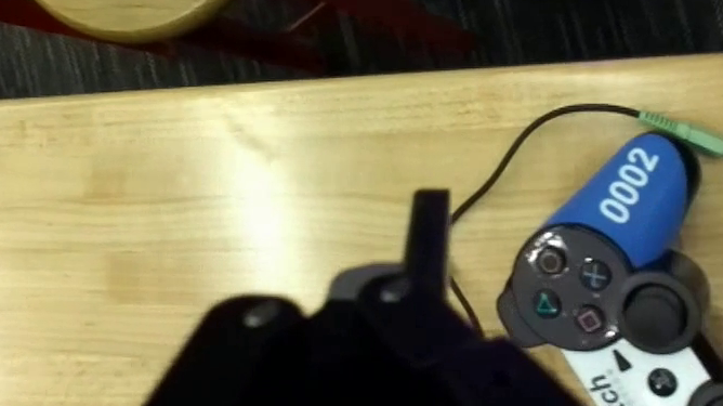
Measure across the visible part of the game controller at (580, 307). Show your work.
Physical span ≈ 7.7 cm
Edge pixels: (506, 329), (703, 273)
Span in the image = sqrt((703 - 506)^2 + (329 - 273)^2) = 205 px
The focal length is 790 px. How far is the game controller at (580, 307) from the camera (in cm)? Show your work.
Depth = focal length * physical span / span in the image = 790 * 7.7 / 205 = 29.7 cm
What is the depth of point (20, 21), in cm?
111.2
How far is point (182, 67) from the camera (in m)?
1.473
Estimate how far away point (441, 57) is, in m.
1.360
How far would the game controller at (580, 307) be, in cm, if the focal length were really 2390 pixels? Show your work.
Depth = focal length * physical span / span in the image = 2390 * 7.7 / 205 = 89.8 cm
